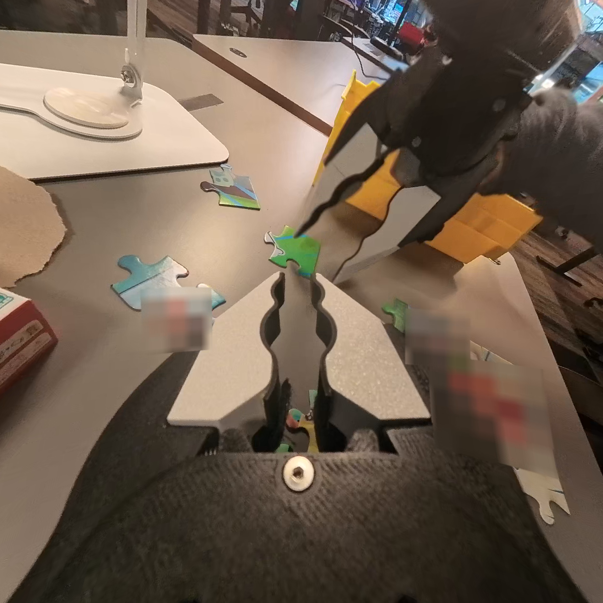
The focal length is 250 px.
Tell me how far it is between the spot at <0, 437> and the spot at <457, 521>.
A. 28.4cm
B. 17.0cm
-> B
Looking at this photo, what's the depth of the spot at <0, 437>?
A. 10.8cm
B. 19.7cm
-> A
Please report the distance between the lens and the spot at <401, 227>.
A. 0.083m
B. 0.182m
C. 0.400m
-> B
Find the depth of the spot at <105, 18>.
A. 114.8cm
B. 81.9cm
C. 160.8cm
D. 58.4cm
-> C
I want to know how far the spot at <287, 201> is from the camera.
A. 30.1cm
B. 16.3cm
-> A
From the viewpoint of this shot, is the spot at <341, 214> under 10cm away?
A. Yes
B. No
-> B
